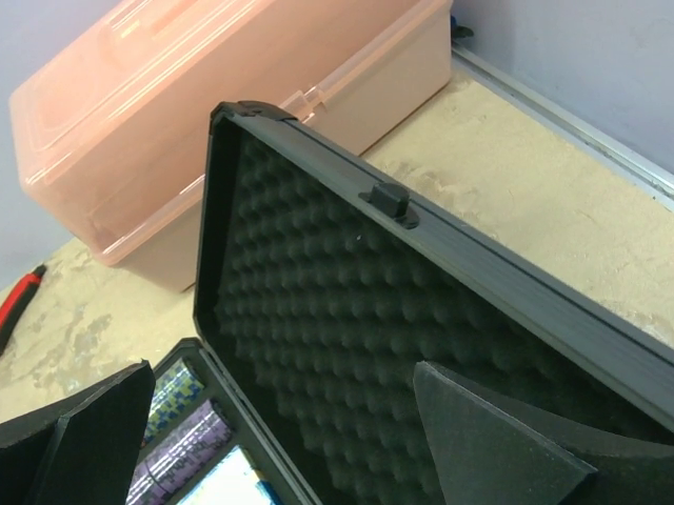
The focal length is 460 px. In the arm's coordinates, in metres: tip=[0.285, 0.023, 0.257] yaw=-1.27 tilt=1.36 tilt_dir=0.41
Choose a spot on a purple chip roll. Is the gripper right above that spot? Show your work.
Purple chip roll: pixel (199, 437)
Spot straight below the gripper: (402, 455)
Gap right in the picture ≈ -0.161 m
Gap up in the picture ≈ 0.034 m
Picture right, in the arm's axes = (cos(yaw), sin(yaw)) = (cos(-1.27), sin(-1.27)) = (0.296, -0.955)
Picture up, in the arm's axes = (-sin(yaw), cos(yaw)) = (0.955, 0.296)
Move = gap right · picture right + gap up · picture up = -0.161 · (0.296, -0.955) + 0.034 · (0.955, 0.296) = (-0.015, 0.164) m
New position = tip + move = (0.285, 0.023) + (-0.015, 0.164) = (0.270, 0.187) m
Distance to move = √((-0.015)² + 0.164²) = 0.165 m
Lined up (within 0.02 m)? 0.165 ≥ 0.02, so no
